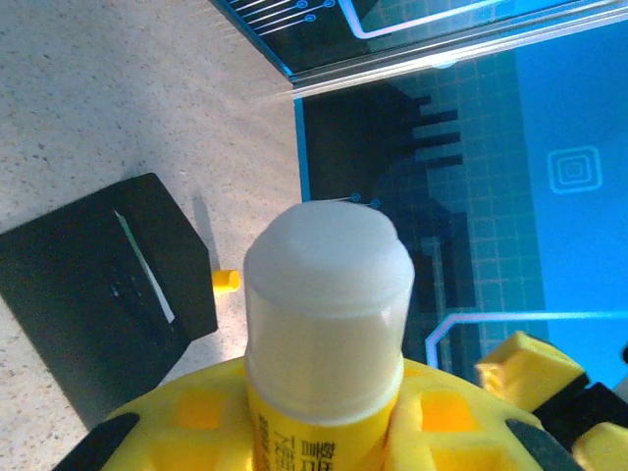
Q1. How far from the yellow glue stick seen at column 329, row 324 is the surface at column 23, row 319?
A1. 27.6 centimeters

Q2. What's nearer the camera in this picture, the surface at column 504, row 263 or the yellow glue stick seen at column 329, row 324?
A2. The yellow glue stick seen at column 329, row 324 is closer.

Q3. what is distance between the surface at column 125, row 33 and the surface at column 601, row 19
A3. It comes to 72.1 centimeters.

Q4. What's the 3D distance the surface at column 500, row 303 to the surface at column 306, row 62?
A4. About 58.9 centimeters.

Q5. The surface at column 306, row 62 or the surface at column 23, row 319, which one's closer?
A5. That would be the surface at column 23, row 319.

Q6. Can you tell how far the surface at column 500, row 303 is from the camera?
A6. Roughly 67.8 centimeters from the viewpoint.

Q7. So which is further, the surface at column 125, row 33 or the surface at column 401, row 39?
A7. Farther: the surface at column 401, row 39

